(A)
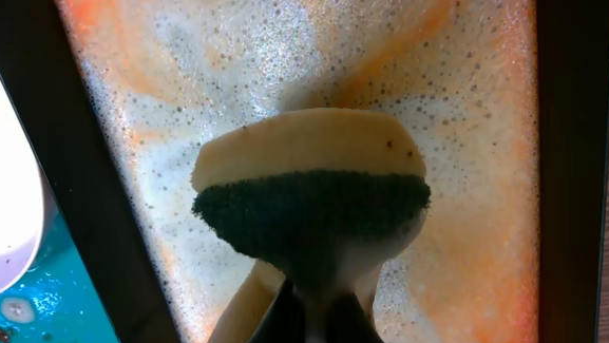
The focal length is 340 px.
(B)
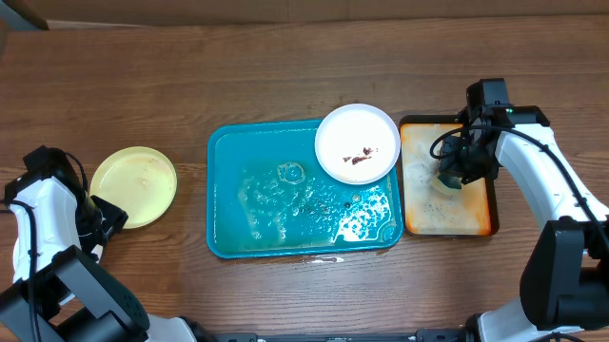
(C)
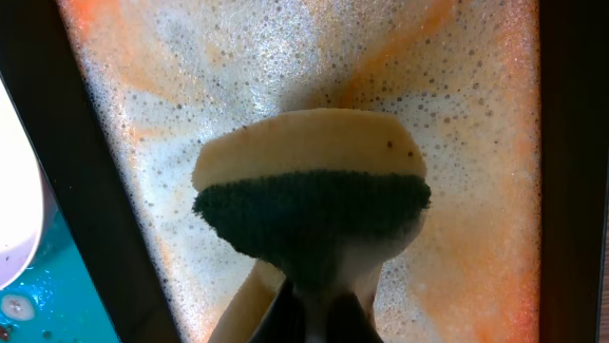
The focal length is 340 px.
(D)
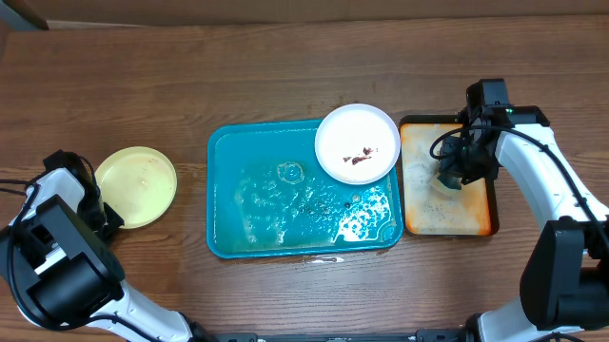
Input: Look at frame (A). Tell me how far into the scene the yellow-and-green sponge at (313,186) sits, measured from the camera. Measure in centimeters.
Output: It's roughly 7.9 cm from the lens.
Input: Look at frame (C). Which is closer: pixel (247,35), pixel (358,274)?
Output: Pixel (358,274) is nearer.
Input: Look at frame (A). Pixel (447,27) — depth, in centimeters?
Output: It's about 12.2 cm away.
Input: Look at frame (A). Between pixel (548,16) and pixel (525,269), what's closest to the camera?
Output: I'd say pixel (548,16).
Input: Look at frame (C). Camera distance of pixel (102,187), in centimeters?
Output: About 14.2 cm from the camera.
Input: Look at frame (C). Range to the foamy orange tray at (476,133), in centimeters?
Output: Looks like 13.3 cm.
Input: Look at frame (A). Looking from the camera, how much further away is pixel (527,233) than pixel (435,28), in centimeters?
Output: Estimated 2.2 cm.
